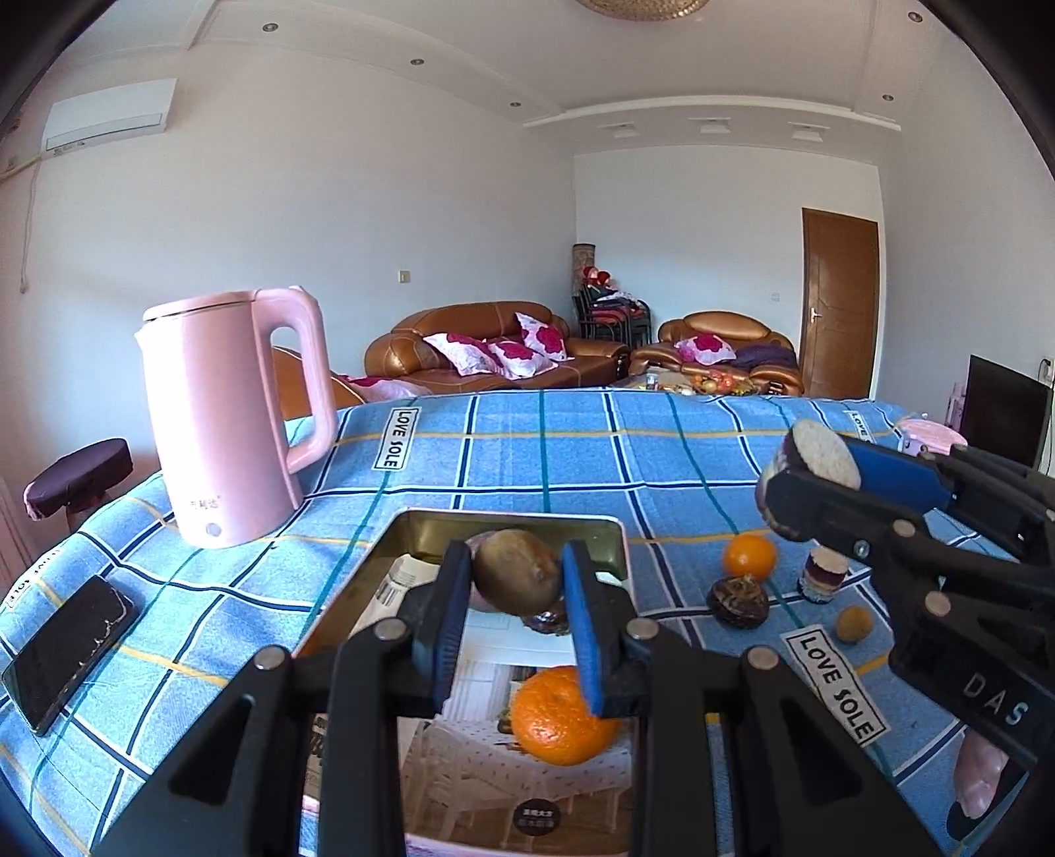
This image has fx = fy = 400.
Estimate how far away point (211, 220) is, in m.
1.40
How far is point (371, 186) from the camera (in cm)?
214.4
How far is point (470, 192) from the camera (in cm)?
284.3
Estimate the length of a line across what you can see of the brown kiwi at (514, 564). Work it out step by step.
Real span ~ 2.8 cm
Endpoints: (508, 528), (525, 618)
Span in pixels = sqrt((525 - 508)**2 + (618 - 528)**2) = 92 px
